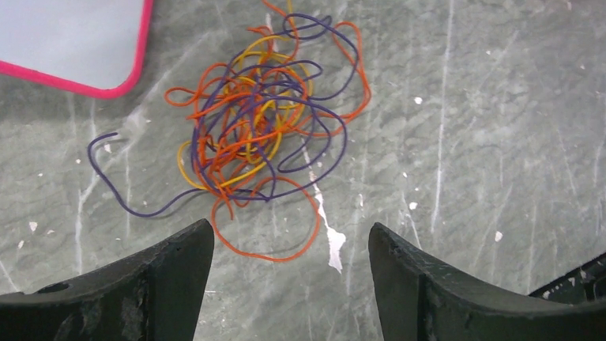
### What's the spacing between the jaw tips and the whiteboard at x=49, y=33 in m? Return JSON.
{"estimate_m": 0.165}

